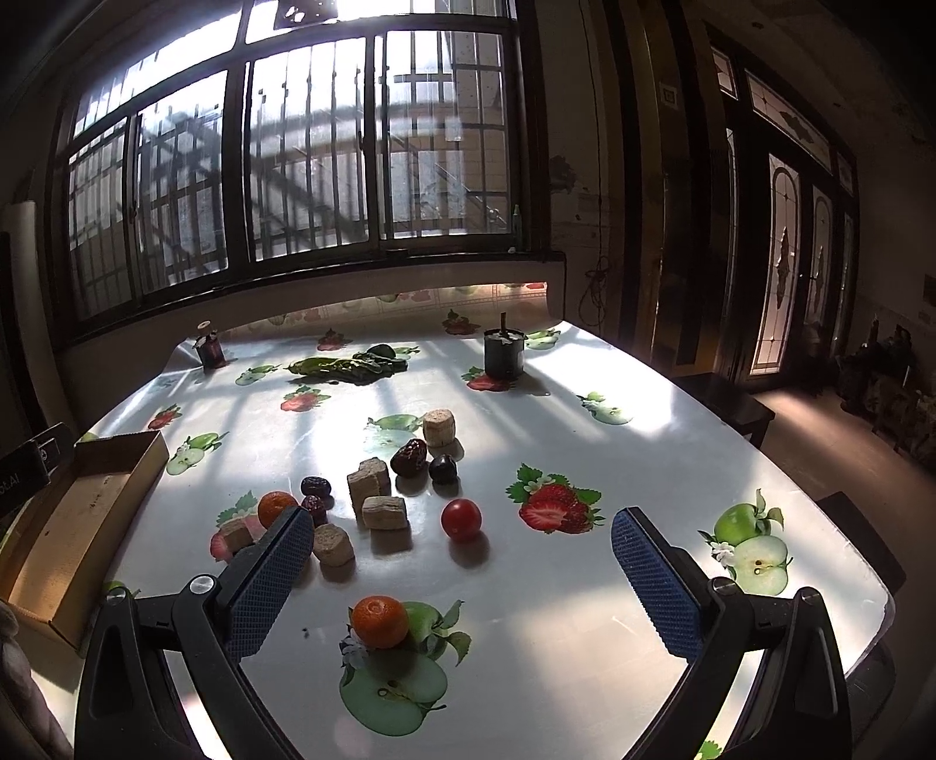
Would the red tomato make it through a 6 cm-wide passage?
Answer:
yes
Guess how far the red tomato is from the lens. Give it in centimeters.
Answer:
about 24.6 cm
